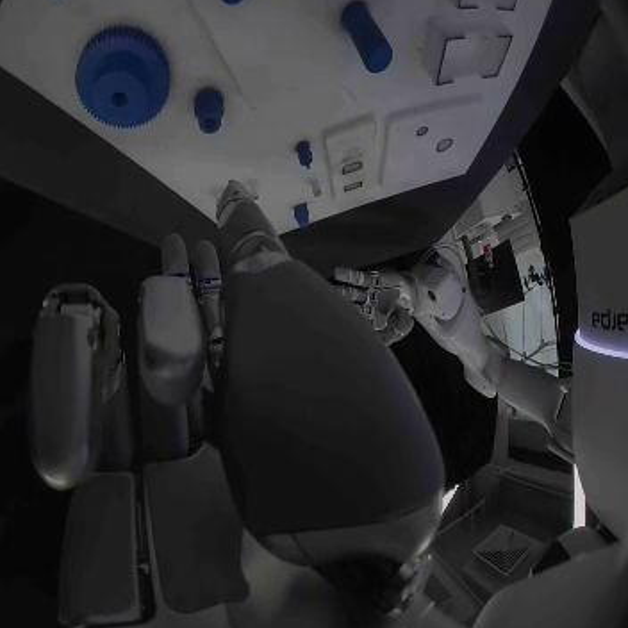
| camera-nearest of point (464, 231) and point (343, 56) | point (343, 56) |
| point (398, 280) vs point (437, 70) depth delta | 31 cm |
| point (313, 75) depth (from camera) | 13 cm |
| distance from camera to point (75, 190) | 14 cm |
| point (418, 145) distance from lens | 24 cm |
